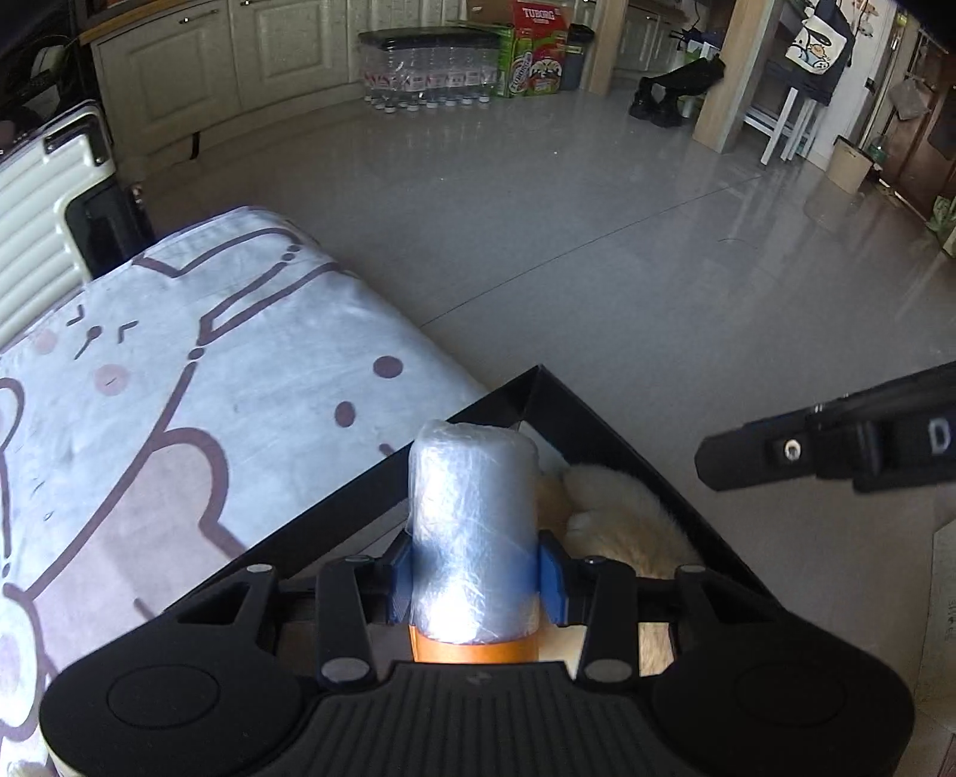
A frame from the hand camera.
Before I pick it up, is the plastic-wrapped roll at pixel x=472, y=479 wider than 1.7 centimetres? Yes.
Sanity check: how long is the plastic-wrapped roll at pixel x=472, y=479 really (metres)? 0.065 metres.
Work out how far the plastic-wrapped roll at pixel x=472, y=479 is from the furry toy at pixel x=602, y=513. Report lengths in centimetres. 8.0 centimetres.
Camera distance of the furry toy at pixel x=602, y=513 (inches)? 7.1 inches.
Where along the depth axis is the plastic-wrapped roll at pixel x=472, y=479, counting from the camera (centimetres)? 12.5 centimetres.
